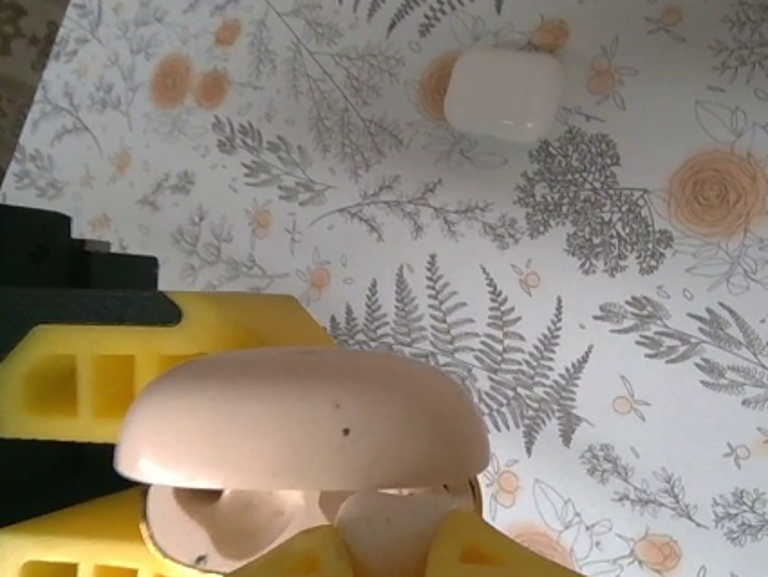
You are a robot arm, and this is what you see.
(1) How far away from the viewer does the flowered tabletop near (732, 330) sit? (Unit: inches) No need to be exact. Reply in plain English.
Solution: Roughly 12 inches from the viewpoint.
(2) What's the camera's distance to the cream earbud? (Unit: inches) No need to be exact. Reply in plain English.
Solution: 3 inches, roughly.
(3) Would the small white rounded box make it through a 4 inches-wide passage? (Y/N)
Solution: Y.
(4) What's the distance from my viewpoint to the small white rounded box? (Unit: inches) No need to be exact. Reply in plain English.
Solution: It's 14 inches away.
